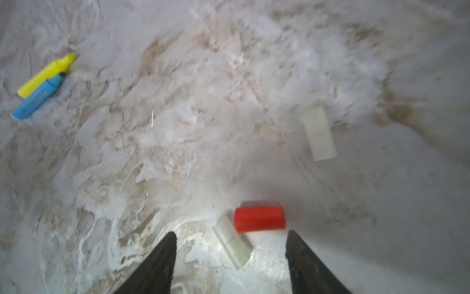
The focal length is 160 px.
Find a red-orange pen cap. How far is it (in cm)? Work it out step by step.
Pixel: (260, 218)
Edge pixels: (233, 220), (284, 216)
Apparent size = sqrt((284 - 233)**2 + (220 - 216)**2) = 51 px
Real size ~ 3.9 cm
Depth = focal length * real size / apparent size = 160 * 3.9 / 51 = 12.2 cm
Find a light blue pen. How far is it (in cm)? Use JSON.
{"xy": [38, 98], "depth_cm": 24.2}
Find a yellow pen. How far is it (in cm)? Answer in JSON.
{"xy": [47, 75], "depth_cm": 23.5}
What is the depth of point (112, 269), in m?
0.185
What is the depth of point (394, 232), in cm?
10.9
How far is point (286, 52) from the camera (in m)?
0.141
